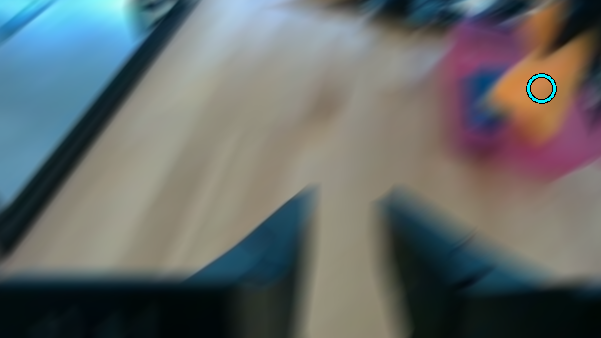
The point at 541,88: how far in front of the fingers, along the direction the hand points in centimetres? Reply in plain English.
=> 32.4 centimeters along the approach axis.
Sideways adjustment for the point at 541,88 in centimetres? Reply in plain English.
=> 26.4 centimeters right, more or less.
